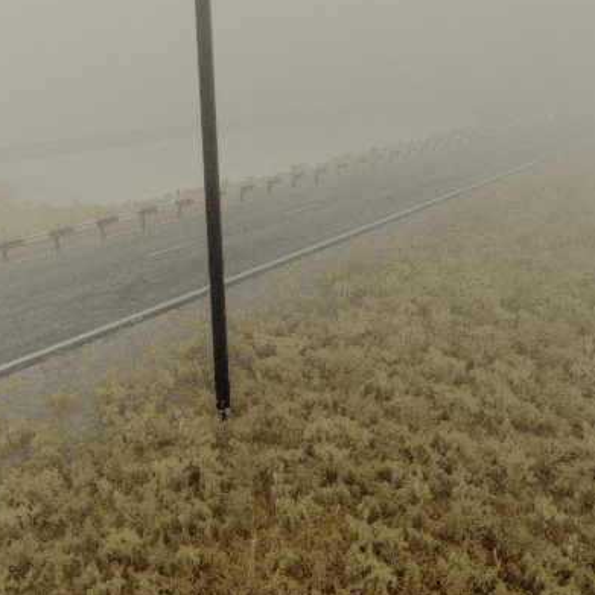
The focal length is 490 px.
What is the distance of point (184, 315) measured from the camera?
13736 millimetres

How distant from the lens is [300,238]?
63.4 ft

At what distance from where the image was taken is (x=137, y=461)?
8468 mm

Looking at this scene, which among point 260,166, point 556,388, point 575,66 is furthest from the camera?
point 575,66

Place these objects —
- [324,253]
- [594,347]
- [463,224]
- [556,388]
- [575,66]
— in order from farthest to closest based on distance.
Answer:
[575,66], [463,224], [324,253], [594,347], [556,388]

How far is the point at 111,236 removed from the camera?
19.7 metres

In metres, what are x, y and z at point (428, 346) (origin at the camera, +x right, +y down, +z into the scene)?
(3.13, 1.12, 12.78)

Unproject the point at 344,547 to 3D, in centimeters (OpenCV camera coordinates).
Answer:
(62, 357, 765)

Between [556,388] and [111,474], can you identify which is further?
[556,388]

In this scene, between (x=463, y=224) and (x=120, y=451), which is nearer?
(x=120, y=451)

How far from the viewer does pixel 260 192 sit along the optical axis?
2674cm

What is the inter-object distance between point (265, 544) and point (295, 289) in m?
8.81

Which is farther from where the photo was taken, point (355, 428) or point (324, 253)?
point (324, 253)

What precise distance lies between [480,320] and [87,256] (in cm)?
1321

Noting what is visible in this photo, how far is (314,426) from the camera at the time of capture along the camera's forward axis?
29.9ft

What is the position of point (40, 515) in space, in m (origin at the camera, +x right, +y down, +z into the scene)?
(-4.22, 3.53, 7.84)

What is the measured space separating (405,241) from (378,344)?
7020mm

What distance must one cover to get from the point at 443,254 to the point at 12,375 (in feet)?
44.2

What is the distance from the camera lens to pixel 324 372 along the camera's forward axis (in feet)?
37.9
